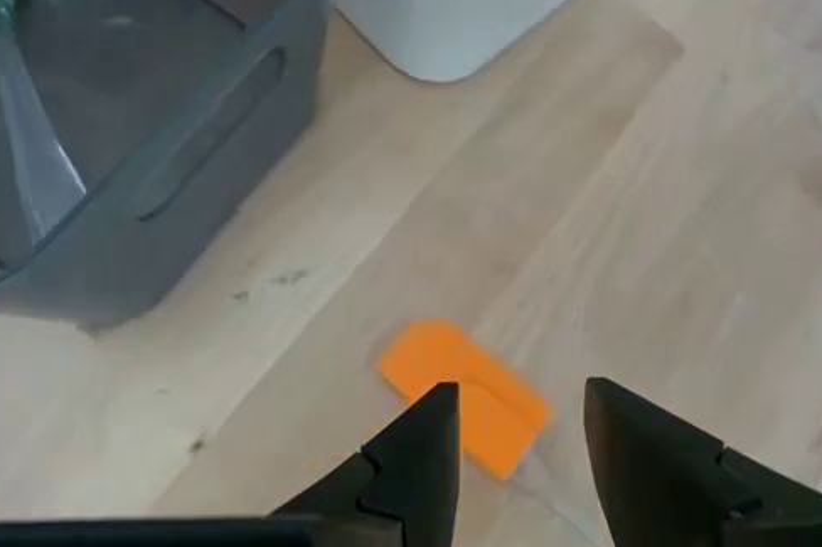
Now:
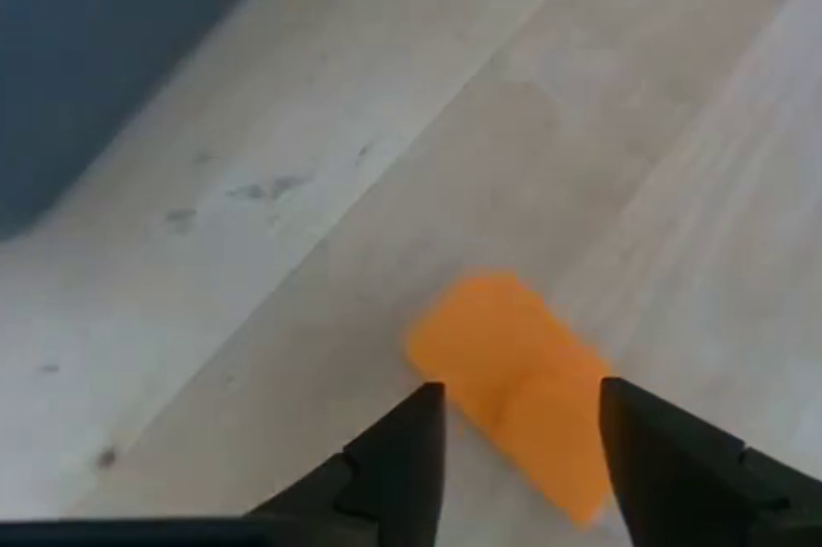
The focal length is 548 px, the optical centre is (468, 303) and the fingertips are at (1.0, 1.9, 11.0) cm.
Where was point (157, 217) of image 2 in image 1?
[225, 297]
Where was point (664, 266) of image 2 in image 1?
[547, 311]
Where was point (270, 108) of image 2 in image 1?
[291, 229]
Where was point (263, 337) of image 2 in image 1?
[290, 367]
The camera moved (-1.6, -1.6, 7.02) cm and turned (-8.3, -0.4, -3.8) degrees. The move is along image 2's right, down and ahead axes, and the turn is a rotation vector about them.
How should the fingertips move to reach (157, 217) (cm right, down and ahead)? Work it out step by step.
In image 1: (225, 297)
Lens distortion: small
With the camera's turn undone = (225, 297) rotated by (8.3, 0.4, 3.8) degrees = (230, 201)
Parallax in x = 230 - 157 = 73 px
Pixels from centre = 230 - 468 = -238 px
Depth = (focal length * move right - pixels from centre * move ahead) / parallax = (548 * (-1.6) - (-238) * 7.02) / 73 = (-876.8 - (-1670.76)) / 73 = 793.96 / 73 = 10.9 cm
Right of the camera = (x - centre x) * depth / focal length = (157 - 468) * 10.9 / 548 = -6.2 cm
Down from the camera = (y - centre y) * depth / focal length = (217 - 303) * 10.9 / 548 = -1.7 cm
From the fingertips = (right, down, depth) - fingertips = (-6.2, -1.7, 10.9) - (1.0, 1.9, 11.0) = (-7.2, -3.6, -0.1) cm
Between the fingers? no
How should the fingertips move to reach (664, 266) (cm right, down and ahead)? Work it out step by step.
In image 1: (547, 311)
Lens distortion: small
With the camera's turn undone = (547, 311) rotated by (8.3, 0.4, 3.8) degrees = (553, 237)
Parallax in x = 553 - 664 = -111 px
Pixels from centre = 553 - 468 = 85 px
Depth = (focal length * move right - pixels from centre * move ahead) / parallax = (548 * (-1.6) - 85 * 7.02) / (-111) = (-876.8 - 596.7) / (-111) = -1473.5 / (-111) = 13.3 cm
Right of the camera = (x - centre x) * depth / focal length = (664 - 468) * 13.3 / 548 = 4.8 cm
Down from the camera = (y - centre y) * depth / focal length = (266 - 303) * 13.3 / 548 = -0.9 cm
From the fingertips = (right, down, depth) - fingertips = (4.8, -0.9, 13.3) - (1.0, 1.9, 11.0) = (3.8, -2.8, 2.3) cm
Between the fingers? no
